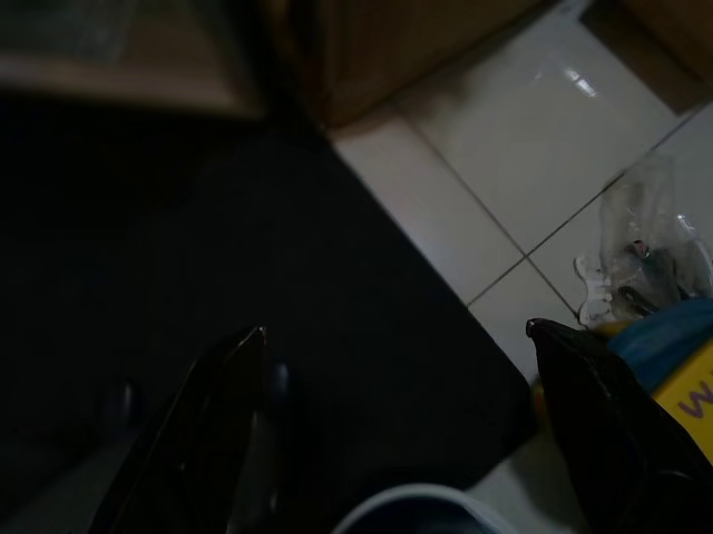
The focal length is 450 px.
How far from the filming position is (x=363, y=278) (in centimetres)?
62.9

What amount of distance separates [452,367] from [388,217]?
0.753 ft

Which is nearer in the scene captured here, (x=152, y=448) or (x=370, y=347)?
(x=152, y=448)

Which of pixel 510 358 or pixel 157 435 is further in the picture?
pixel 510 358

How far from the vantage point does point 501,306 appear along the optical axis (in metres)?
0.625

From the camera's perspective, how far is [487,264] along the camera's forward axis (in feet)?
2.077

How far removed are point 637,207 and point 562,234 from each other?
112 mm

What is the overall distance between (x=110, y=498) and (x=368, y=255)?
22.66 inches

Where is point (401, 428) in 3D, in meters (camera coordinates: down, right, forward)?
(0.224, 0.061, 0.600)

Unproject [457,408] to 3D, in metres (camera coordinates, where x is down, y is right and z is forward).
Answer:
(0.198, 0.138, 0.605)

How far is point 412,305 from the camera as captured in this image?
624 mm

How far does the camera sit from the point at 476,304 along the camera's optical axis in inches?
24.63

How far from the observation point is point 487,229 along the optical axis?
2.097ft

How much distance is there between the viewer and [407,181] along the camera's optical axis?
647mm

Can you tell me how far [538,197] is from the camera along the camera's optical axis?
2.117ft

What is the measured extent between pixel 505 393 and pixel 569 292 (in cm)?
17.1

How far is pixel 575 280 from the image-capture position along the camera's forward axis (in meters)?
0.628

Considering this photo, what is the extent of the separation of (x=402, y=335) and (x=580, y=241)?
291 millimetres

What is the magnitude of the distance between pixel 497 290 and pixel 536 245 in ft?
0.290

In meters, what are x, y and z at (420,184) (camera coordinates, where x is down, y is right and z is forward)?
(-0.117, 0.093, 0.647)

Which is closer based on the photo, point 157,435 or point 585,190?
point 157,435
